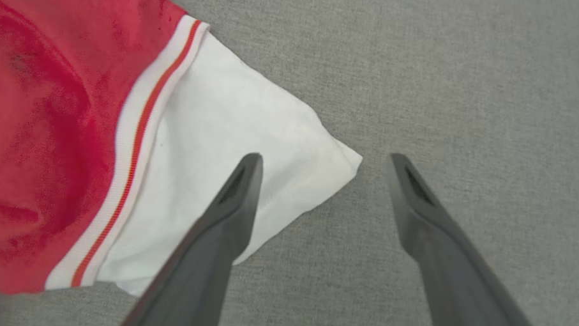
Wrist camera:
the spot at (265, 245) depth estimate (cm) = 17
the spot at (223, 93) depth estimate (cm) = 18
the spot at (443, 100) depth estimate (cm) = 20
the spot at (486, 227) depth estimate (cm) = 18
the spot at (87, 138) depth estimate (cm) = 15
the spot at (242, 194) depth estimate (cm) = 9
